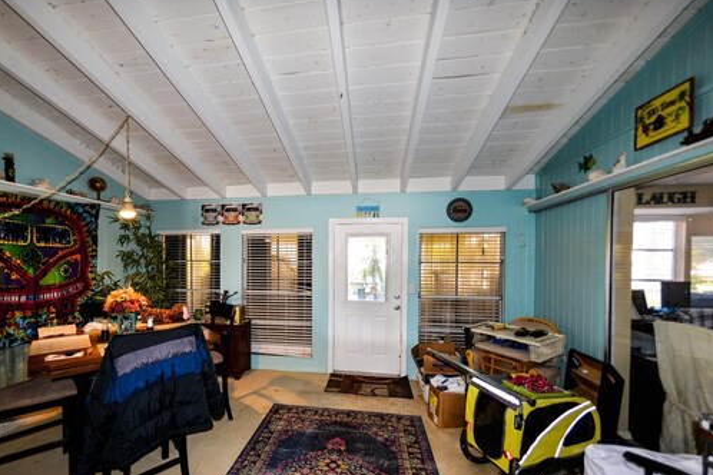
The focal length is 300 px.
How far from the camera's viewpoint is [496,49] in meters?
2.18

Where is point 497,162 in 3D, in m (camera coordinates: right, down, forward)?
(1.53, -0.81, 3.75)

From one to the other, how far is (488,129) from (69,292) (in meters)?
4.51

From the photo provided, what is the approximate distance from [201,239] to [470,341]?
3.84 m

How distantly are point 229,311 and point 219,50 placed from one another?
229 cm

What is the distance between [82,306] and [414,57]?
149 inches

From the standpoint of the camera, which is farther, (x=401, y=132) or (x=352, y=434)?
(x=401, y=132)

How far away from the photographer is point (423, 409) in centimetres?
309

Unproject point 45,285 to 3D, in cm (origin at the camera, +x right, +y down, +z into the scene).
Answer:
(-324, 50, 265)

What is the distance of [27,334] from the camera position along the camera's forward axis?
2.45 m

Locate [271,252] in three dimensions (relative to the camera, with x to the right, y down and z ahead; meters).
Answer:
(-1.27, 0.24, 4.16)

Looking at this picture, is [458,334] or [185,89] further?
[458,334]

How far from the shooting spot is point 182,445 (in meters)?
1.69

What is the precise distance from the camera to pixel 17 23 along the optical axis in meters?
1.71

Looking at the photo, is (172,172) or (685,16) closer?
(685,16)

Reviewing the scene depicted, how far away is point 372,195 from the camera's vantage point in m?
4.16

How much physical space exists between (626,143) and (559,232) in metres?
1.10

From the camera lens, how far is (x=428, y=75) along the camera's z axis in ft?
7.27

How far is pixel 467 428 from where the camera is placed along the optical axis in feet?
7.31

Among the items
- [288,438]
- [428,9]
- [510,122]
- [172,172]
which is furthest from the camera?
[172,172]

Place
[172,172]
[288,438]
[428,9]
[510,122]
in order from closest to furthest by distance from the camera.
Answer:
[428,9]
[288,438]
[510,122]
[172,172]

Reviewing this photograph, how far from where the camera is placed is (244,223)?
4.16 metres

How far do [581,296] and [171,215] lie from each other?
5067 mm
